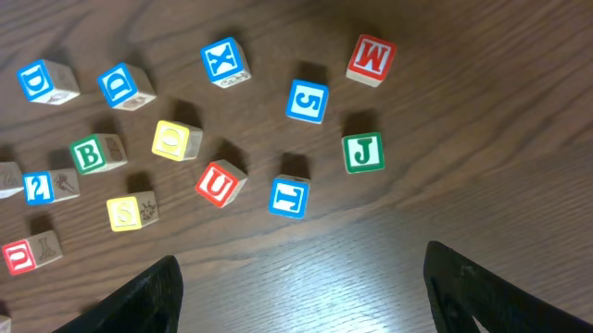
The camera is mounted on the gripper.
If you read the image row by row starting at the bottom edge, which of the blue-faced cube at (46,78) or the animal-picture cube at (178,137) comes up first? the animal-picture cube
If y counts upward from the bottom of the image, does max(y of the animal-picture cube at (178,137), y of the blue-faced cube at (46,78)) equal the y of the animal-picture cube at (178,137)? no
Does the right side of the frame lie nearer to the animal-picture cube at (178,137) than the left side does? no
